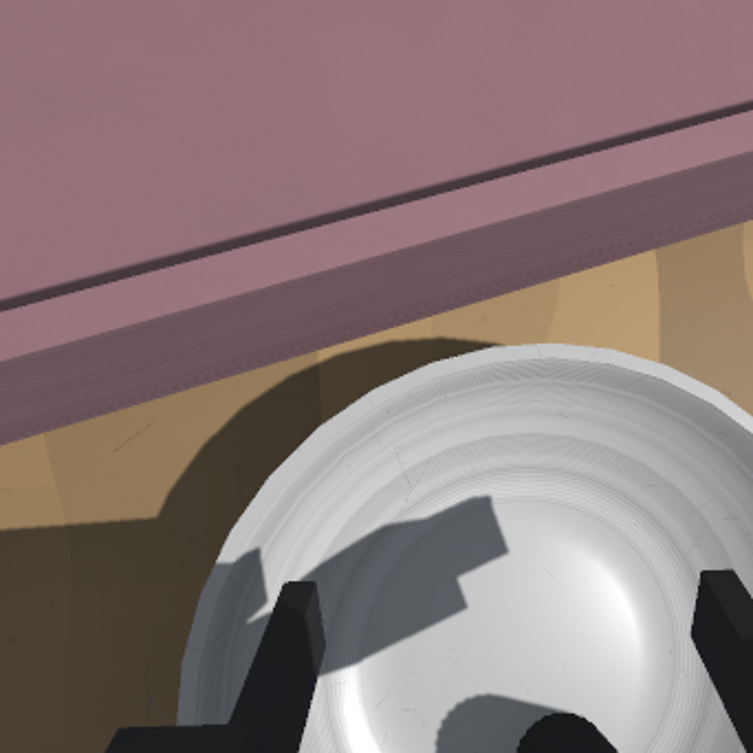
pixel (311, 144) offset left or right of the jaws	left 4.2 centimeters
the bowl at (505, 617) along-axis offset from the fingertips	3.2 centimeters
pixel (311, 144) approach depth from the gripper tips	7.8 centimeters
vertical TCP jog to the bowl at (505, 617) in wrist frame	down 3.0 centimeters
